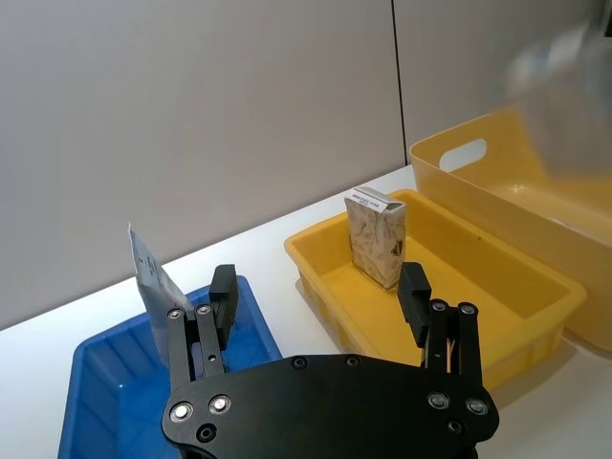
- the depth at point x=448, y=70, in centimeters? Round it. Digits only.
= 58
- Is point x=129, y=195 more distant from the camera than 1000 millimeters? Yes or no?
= No
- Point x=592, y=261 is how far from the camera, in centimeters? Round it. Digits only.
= 26
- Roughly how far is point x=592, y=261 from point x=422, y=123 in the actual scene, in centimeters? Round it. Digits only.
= 40
